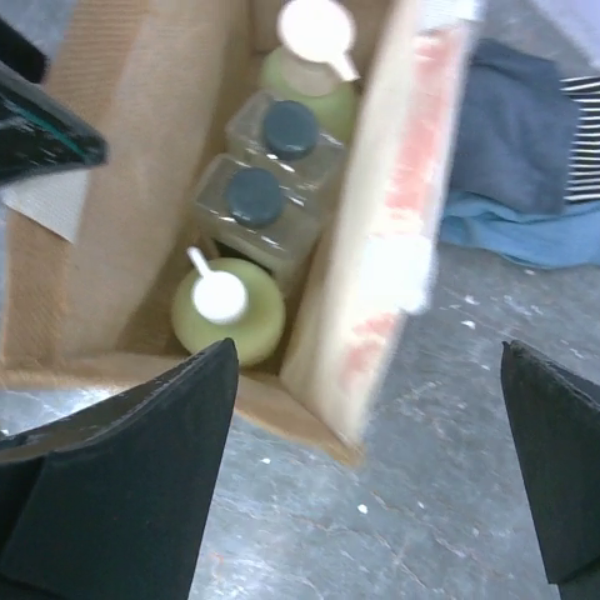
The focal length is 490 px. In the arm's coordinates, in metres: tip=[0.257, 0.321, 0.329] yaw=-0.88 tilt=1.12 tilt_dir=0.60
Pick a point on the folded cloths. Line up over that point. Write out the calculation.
Folded cloths: pixel (536, 163)
Spot straight below the gripper: (335, 377)
Gap right in the picture: about 0.217 m
Gap up in the picture: about 0.224 m
Picture right, in the arm's axes = (cos(yaw), sin(yaw)) = (cos(-0.88), sin(-0.88)) = (0.637, -0.771)
Picture up, in the arm's axes = (-sin(yaw), cos(yaw)) = (0.771, 0.637)
Move = gap right * picture right + gap up * picture up = 0.217 * (0.637, -0.771) + 0.224 * (0.771, 0.637) = (0.311, -0.025) m
Target = tip + move = (0.257, 0.321) + (0.311, -0.025) = (0.568, 0.296) m
Distance to move = sqrt(0.311^2 + (-0.025)^2) = 0.312 m
Lined up already (within 0.02 m)? 0.312 >= 0.02, so no
